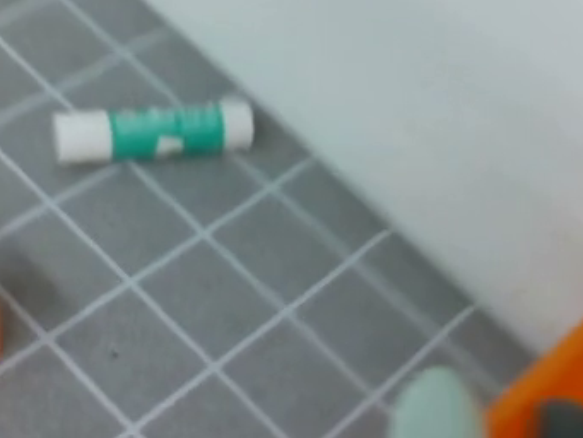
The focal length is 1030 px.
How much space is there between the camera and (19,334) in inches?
14.73

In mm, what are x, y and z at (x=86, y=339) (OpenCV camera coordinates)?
(-74, 44, 378)

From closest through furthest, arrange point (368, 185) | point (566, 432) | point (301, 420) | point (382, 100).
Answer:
point (566, 432) < point (301, 420) < point (382, 100) < point (368, 185)

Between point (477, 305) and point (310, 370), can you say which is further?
point (477, 305)

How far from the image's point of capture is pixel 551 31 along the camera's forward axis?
34.2 cm

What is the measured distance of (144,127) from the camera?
0.43 metres

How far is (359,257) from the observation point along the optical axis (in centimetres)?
42.4

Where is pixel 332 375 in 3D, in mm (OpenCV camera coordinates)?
(15, 59, 390)

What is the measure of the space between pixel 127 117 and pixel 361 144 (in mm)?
99

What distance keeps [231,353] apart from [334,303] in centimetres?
4.8

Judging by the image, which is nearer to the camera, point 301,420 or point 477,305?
point 301,420

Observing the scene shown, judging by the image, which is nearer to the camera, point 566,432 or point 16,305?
point 566,432

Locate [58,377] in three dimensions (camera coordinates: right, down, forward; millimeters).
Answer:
(-82, 56, 368)

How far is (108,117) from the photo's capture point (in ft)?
1.39

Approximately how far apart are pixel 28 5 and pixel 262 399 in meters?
0.22

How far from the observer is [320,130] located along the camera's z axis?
0.45 m

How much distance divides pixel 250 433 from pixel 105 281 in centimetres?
8.0

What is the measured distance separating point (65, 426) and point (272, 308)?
0.09m

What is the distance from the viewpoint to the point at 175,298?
1.297 feet

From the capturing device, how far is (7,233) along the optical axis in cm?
39.8

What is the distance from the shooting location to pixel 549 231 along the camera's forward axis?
0.39 m

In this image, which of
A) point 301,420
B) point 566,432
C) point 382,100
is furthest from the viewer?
point 382,100

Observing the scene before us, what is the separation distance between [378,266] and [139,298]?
9.9cm
